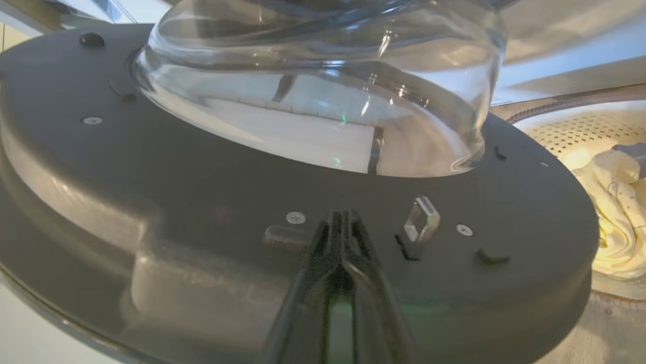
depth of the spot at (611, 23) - 9.5 inches
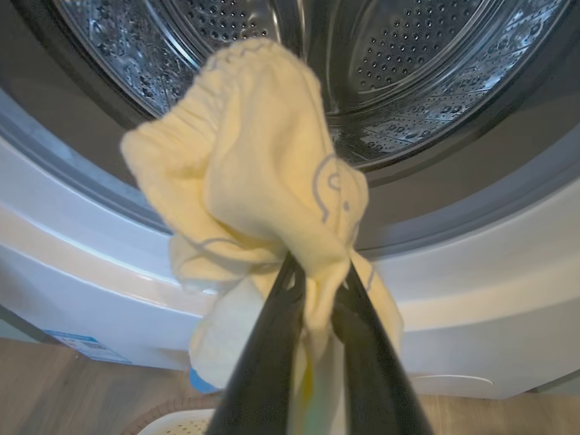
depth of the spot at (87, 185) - 7.4 inches
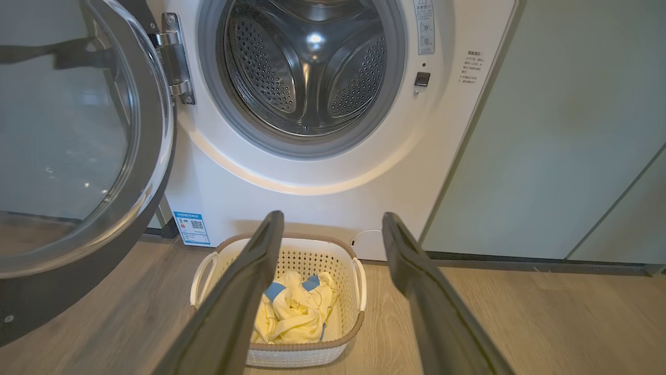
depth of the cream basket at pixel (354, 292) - 19.1 inches
